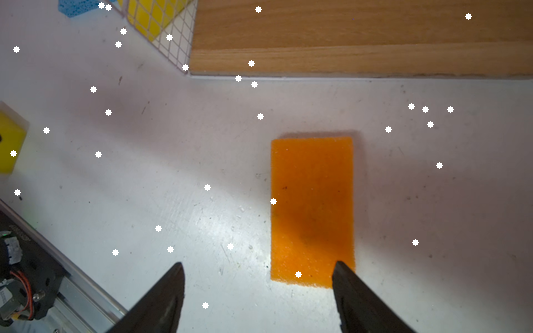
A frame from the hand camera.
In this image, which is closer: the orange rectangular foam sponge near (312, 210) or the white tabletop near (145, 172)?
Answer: the orange rectangular foam sponge
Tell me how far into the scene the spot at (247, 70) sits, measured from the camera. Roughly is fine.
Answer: 182 millimetres
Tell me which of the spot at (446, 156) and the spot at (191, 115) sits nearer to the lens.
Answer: the spot at (446, 156)
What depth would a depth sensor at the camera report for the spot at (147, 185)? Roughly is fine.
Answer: 223 millimetres
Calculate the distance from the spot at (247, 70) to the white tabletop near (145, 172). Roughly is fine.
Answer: 163 millimetres
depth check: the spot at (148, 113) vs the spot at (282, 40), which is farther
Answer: the spot at (148, 113)
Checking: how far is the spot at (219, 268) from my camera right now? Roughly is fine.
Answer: 196 millimetres
